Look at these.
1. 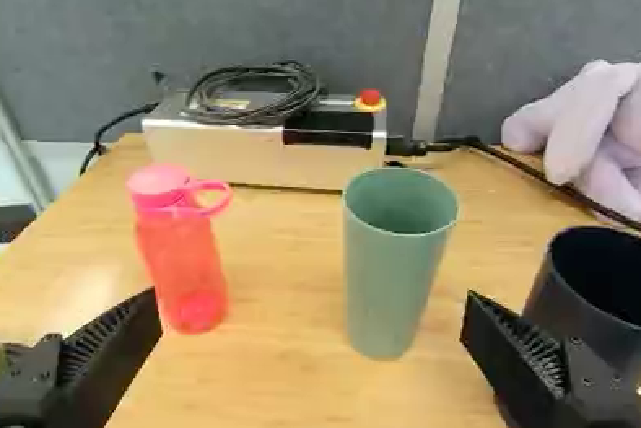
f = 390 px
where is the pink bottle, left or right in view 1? left
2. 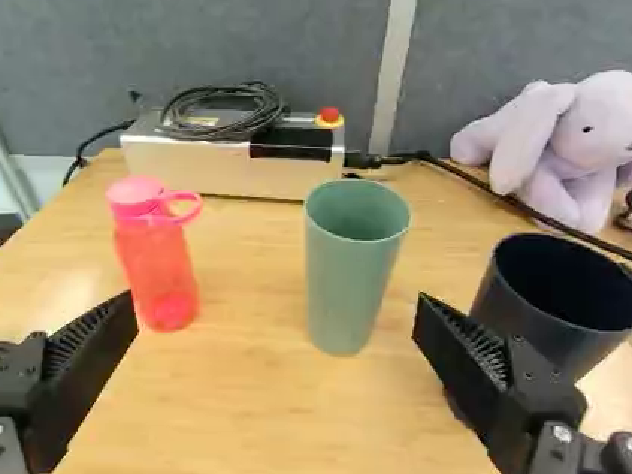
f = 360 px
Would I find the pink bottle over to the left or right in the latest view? left
